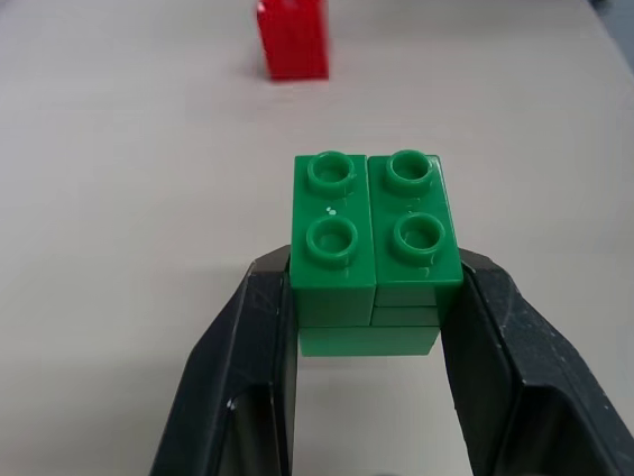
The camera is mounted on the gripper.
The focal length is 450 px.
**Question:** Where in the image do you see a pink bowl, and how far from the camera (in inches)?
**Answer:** I can't see the pink bowl here.

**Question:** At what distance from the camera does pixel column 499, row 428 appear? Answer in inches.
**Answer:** 2.6 inches, roughly.

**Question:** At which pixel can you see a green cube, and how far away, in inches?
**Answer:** column 374, row 248, 3.3 inches

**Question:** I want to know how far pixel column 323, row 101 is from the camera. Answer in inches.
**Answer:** I'd estimate 8.4 inches.

